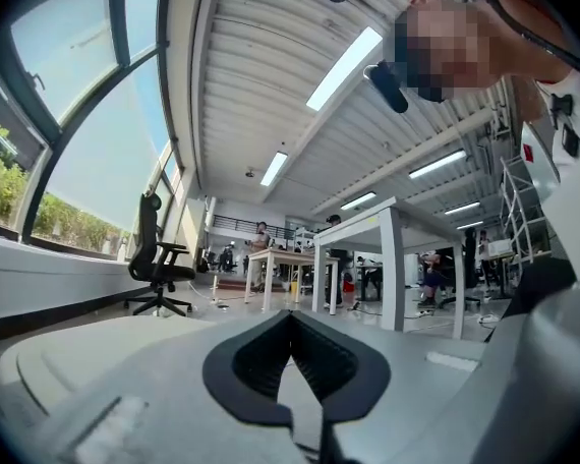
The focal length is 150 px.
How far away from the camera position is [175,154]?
7.772 feet

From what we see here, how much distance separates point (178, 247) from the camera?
0.990 metres

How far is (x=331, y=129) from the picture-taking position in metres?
2.287

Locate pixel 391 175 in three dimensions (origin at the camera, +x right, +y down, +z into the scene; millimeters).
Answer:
(2356, -1326, 3126)

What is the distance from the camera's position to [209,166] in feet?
10.958

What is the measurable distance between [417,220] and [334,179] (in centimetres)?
347.2

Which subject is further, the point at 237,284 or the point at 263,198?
the point at 263,198

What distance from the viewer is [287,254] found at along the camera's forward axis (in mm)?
1608

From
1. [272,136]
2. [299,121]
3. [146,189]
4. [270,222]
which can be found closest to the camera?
[146,189]

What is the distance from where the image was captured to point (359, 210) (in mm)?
4773

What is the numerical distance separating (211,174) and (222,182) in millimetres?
425

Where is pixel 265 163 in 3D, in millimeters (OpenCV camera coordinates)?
(-550, -1535, 3254)

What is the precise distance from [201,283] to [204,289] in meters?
0.963

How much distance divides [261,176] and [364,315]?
3.613 m

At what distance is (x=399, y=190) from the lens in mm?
3634

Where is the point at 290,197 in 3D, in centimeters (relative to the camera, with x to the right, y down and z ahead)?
(1.8, -106.4, 473.0)

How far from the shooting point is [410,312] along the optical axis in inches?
60.48

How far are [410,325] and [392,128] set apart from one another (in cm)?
282.8

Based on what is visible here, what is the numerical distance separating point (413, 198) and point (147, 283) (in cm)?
615.9

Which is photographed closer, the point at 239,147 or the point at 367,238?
the point at 367,238

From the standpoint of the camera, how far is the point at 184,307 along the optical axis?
1.316m

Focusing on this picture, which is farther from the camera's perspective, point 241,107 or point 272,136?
point 272,136

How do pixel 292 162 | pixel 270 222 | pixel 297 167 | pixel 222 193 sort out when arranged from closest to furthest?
pixel 292 162, pixel 297 167, pixel 222 193, pixel 270 222
